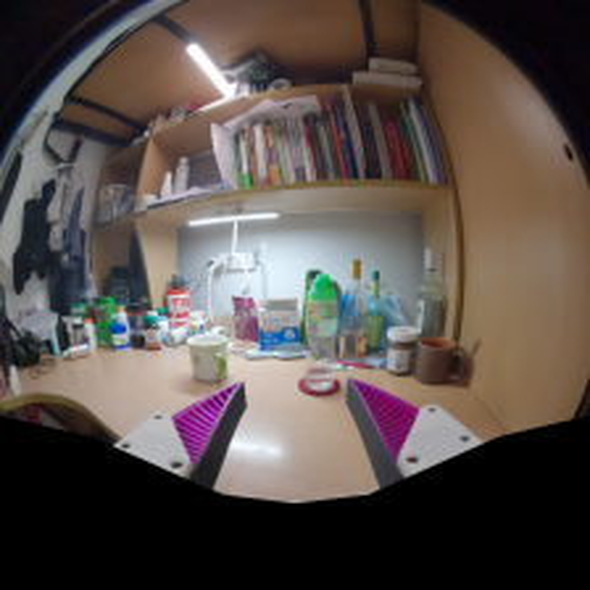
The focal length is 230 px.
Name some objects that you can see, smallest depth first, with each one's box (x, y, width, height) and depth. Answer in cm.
1. brown mug: [414, 337, 57, 48], 41.3 cm
2. book: [342, 84, 24, 95], 44.7 cm
3. white mug: [187, 335, 40, 47], 45.4 cm
4. book: [366, 103, 26, 76], 45.9 cm
5. book: [356, 103, 26, 76], 49.1 cm
6. book: [332, 97, 26, 82], 50.2 cm
7. book: [303, 113, 24, 66], 52.8 cm
8. glass bottle: [416, 248, 29, 89], 53.0 cm
9. book: [253, 119, 18, 65], 54.2 cm
10. book: [284, 116, 24, 66], 55.3 cm
11. book: [263, 121, 19, 63], 55.9 cm
12. book: [245, 121, 16, 66], 56.3 cm
13. glass bottle: [340, 258, 26, 100], 61.6 cm
14. glass bottle: [363, 271, 19, 82], 62.6 cm

